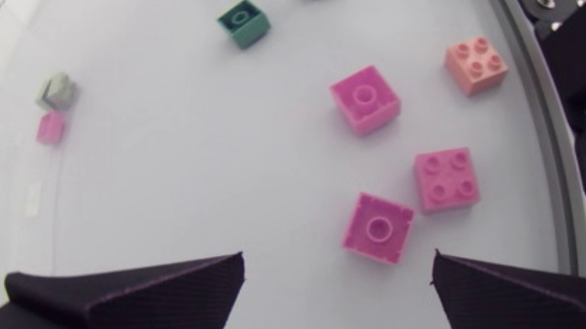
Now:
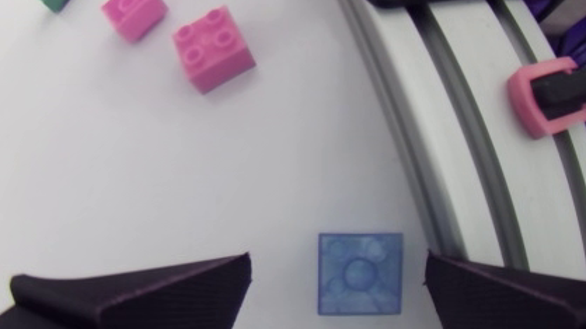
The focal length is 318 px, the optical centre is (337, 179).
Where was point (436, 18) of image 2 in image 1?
out of view
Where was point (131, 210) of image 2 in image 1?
[344, 298]
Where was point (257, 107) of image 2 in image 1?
[475, 239]
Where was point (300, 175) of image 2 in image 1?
hidden
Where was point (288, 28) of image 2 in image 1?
[504, 173]
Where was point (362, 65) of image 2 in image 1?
[551, 220]
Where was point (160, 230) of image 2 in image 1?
[371, 320]
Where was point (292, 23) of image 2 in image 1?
[507, 168]
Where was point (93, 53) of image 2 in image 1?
[304, 125]
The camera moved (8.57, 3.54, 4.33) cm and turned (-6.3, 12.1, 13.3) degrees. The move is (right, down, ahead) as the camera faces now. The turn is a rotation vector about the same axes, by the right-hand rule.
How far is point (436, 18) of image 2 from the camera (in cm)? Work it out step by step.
Same point in image 1: out of view, so can't triangulate
Estimated depth ≈ 11.1 cm
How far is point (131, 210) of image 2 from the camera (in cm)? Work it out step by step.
Same point in image 1: (344, 298)
Lens distortion: too large to triangulate
Estimated depth ≈ 13.8 cm
